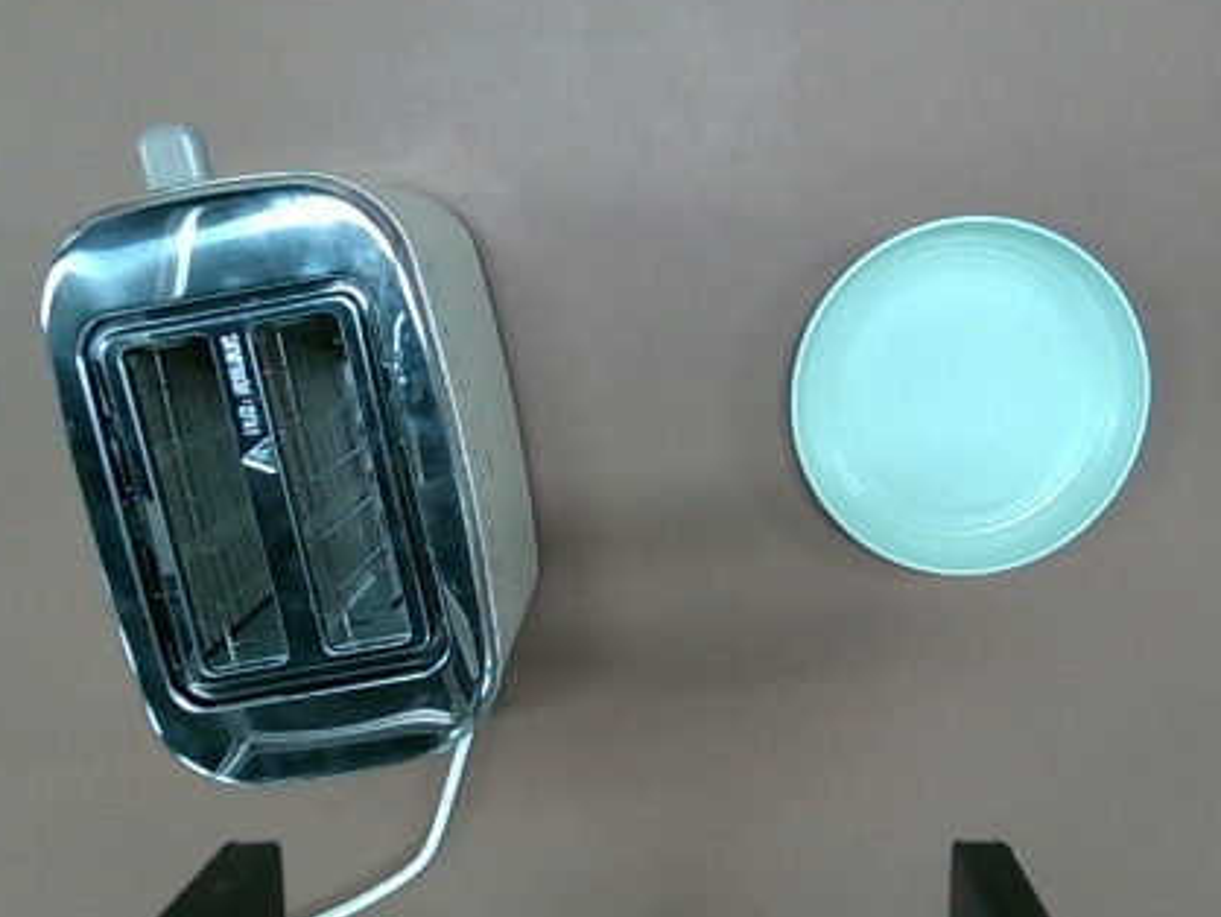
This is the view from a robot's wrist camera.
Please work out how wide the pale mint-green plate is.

19.8 cm

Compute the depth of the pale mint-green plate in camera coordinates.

63.2 cm

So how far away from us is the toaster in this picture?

46.0 cm

